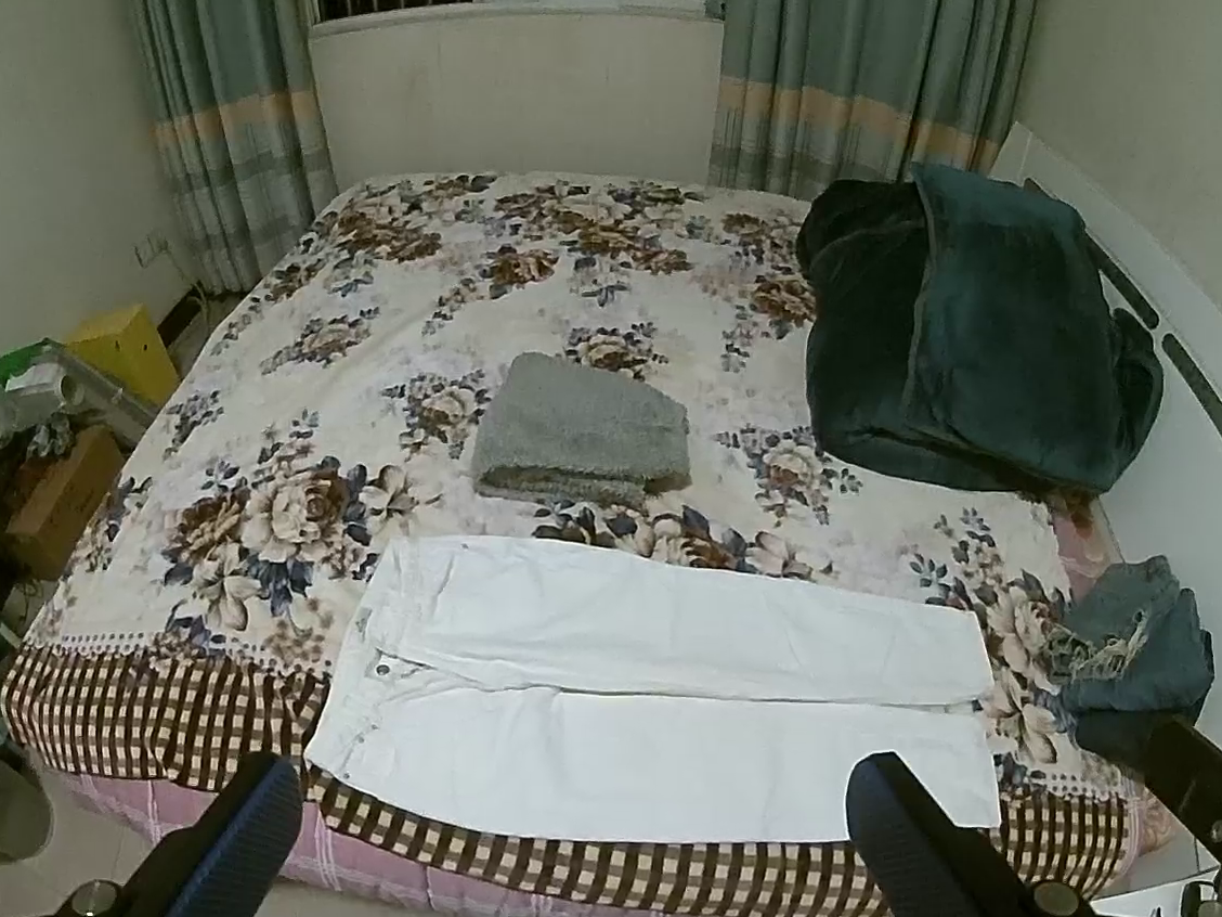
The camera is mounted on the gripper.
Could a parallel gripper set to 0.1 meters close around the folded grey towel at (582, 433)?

No.

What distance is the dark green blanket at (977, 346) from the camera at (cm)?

88.3 centimeters.

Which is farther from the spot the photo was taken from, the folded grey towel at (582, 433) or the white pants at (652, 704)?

The folded grey towel.

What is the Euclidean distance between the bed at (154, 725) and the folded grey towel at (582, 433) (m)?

0.726 meters.

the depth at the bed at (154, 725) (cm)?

72.7 centimeters.

